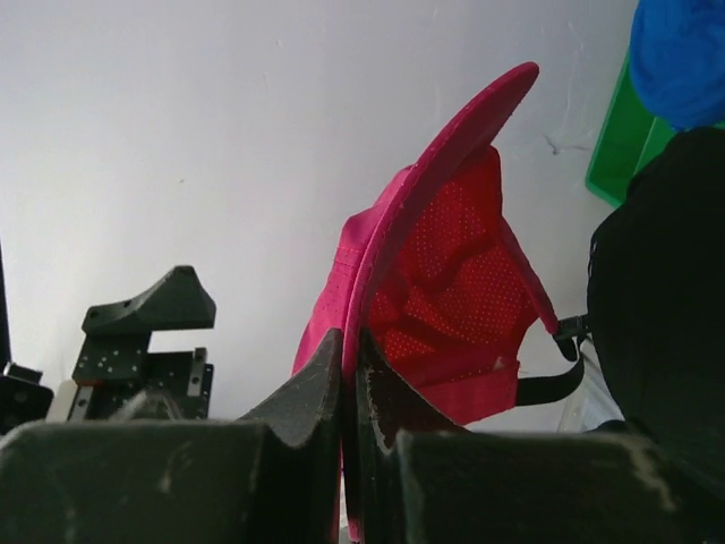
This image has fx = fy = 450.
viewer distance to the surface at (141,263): 686 mm
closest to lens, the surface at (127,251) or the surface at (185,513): The surface at (185,513)
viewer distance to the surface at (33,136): 629 mm
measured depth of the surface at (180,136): 626 mm
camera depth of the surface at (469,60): 589 mm
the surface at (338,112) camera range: 612 mm
